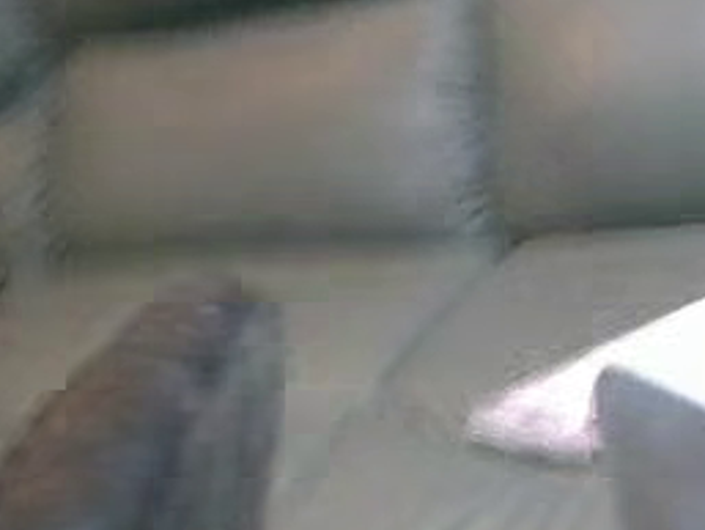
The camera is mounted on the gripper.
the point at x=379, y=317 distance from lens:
90.6 cm.
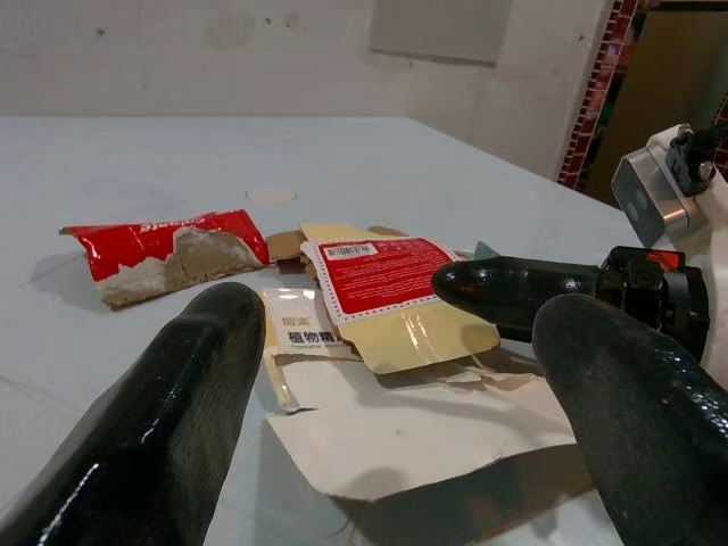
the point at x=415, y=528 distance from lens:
16.4 cm.
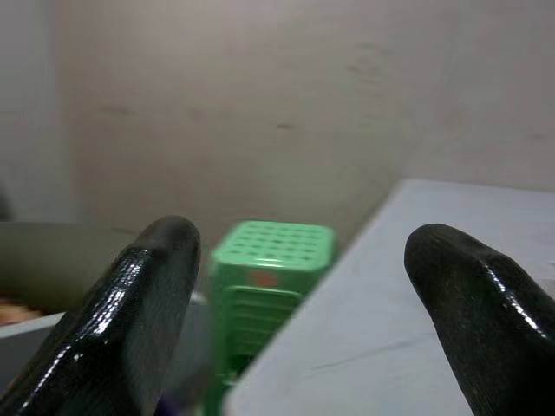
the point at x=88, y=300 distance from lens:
6.2 cm.
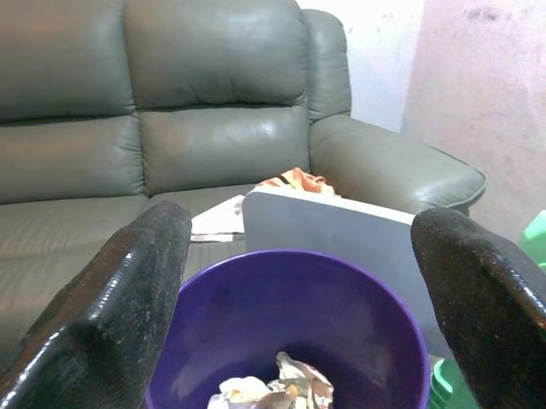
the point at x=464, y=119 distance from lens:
113.0 cm.
